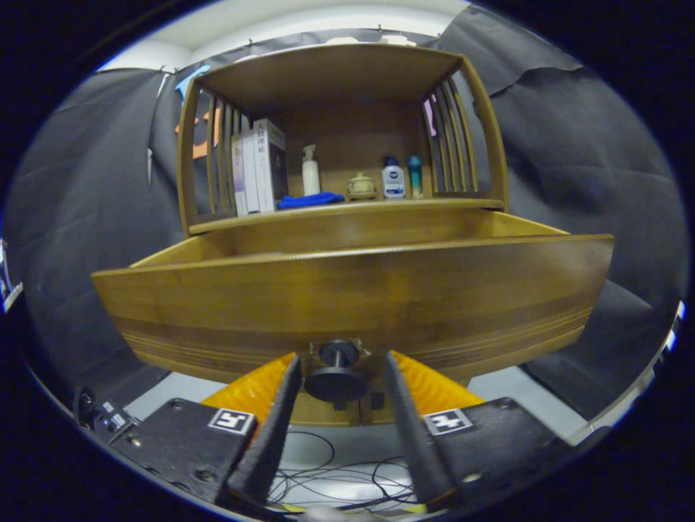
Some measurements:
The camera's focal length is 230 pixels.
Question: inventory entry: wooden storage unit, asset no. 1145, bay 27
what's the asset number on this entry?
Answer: the asset number is 1145.

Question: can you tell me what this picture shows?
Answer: a gripper is in front of a wooden cabinet with its drawer pulled open and a few items on the shelf above.

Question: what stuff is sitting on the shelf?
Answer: books, bottles, a small pot and something blue

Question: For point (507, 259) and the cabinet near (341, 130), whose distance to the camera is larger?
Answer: The cabinet near (341, 130)

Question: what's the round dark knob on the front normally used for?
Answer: pulling the drawer open

